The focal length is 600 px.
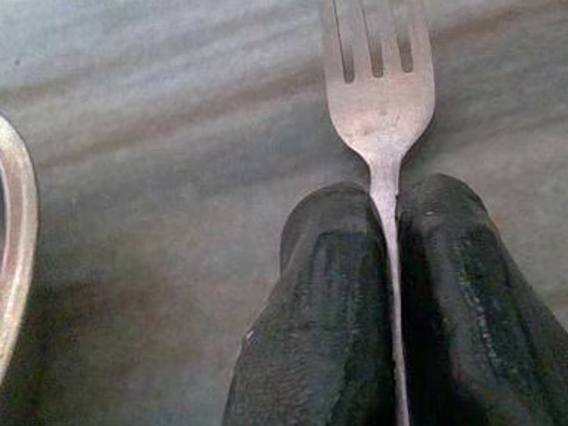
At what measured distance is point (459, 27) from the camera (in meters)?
0.128

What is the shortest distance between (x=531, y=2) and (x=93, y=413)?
119 millimetres

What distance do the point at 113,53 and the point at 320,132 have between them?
7.6 cm

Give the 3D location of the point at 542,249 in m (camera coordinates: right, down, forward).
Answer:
(0.041, 0.006, 0.091)

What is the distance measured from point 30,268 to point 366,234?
50 mm

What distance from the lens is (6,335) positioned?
0.086 m

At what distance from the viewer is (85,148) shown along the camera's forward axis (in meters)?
0.146

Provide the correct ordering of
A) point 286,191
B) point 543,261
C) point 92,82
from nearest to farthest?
point 543,261, point 286,191, point 92,82

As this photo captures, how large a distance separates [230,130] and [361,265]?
0.067 metres

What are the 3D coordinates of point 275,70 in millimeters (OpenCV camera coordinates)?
(-2, -34, 139)

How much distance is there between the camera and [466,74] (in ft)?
0.389

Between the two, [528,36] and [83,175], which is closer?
[528,36]

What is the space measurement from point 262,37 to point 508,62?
0.203ft

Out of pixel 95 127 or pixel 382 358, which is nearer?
pixel 382 358

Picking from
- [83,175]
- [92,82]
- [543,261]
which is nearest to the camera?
[543,261]

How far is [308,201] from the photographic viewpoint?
10.3 cm

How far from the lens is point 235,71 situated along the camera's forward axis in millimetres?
144

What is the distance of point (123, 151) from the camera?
0.140 metres

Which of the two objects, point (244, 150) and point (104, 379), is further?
point (244, 150)

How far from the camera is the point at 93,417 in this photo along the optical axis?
102 mm

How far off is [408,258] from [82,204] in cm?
7.8

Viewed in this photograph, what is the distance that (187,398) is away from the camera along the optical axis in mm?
98

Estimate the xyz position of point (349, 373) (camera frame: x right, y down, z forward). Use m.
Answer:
(0.007, 0.016, 0.059)
